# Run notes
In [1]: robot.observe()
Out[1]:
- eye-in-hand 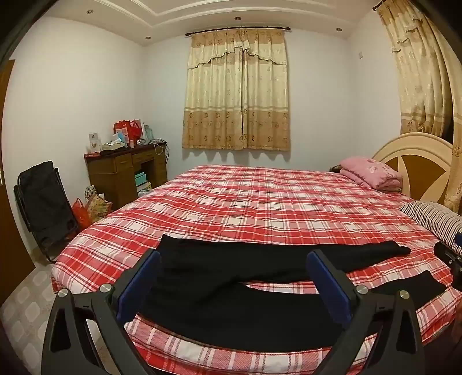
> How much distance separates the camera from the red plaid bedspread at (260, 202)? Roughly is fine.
33 inches
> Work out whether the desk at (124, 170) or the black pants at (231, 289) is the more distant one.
the desk
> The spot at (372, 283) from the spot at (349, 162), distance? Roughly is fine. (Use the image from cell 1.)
53 inches
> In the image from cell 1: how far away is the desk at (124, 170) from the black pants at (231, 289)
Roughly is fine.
74 inches
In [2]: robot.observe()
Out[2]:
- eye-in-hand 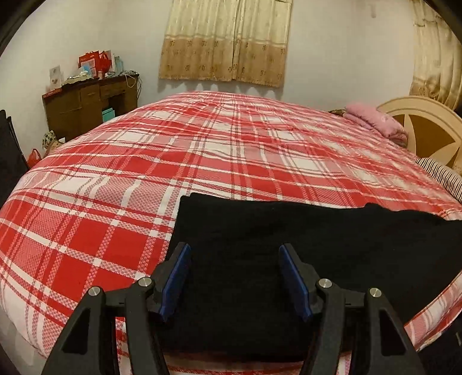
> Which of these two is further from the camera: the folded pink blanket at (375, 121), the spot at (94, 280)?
the folded pink blanket at (375, 121)
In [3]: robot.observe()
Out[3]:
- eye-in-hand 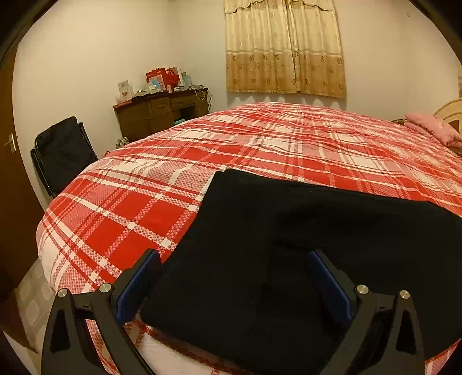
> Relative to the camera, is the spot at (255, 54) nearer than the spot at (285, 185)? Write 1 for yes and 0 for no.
0
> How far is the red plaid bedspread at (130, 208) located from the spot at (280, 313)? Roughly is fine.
6 inches
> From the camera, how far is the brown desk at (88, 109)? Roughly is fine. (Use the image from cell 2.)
44 inches
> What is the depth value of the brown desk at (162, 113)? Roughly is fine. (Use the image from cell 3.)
59 inches
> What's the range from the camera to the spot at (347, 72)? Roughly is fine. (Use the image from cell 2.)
67 inches
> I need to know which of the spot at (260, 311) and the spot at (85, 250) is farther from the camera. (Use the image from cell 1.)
the spot at (85, 250)
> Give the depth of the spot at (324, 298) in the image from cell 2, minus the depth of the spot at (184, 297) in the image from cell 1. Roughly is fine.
-10 inches
